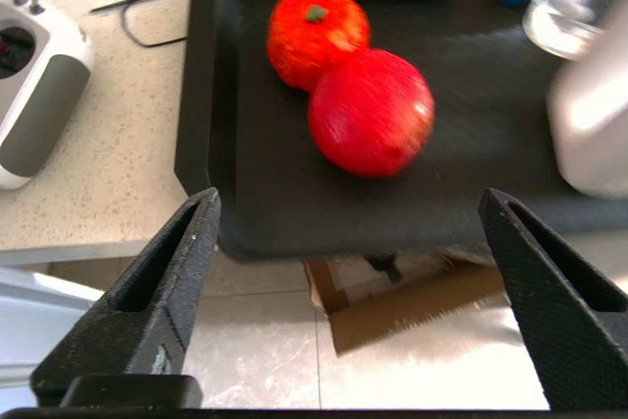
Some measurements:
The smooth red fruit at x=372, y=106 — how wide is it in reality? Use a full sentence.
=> The width across the smooth red fruit at x=372, y=106 works out to 8.4 centimeters.
